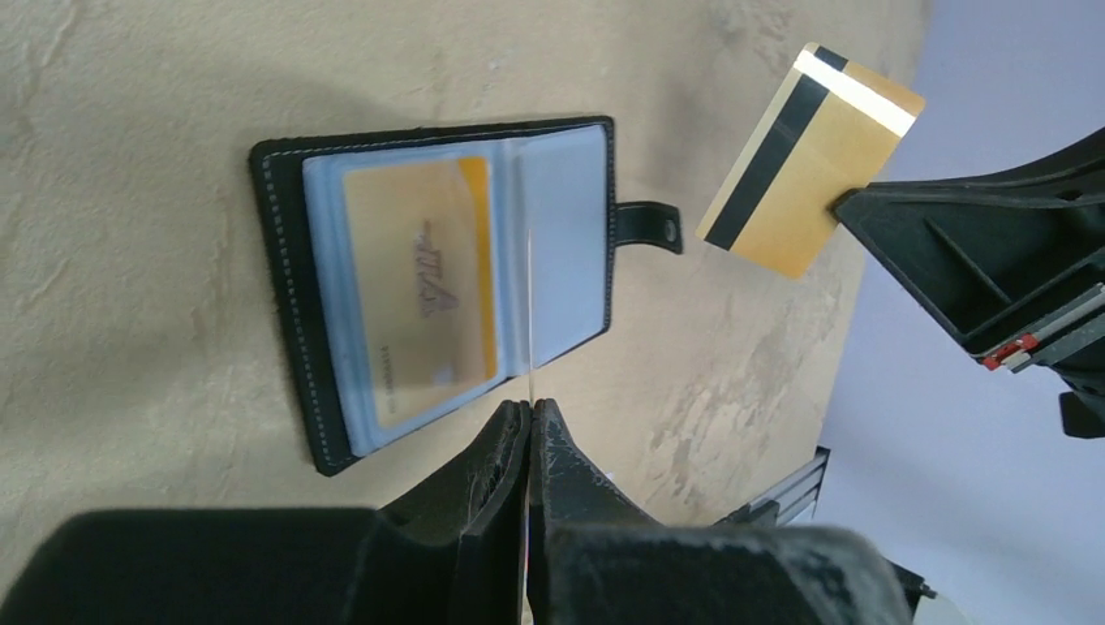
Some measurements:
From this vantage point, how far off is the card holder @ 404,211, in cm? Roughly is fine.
Estimated at 17 centimetres.
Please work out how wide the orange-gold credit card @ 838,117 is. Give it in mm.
Somewhere near 47 millimetres.
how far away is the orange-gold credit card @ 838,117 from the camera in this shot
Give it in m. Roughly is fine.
Around 0.21 metres.
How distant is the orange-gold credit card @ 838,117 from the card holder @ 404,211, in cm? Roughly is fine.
Best guess: 17 centimetres.
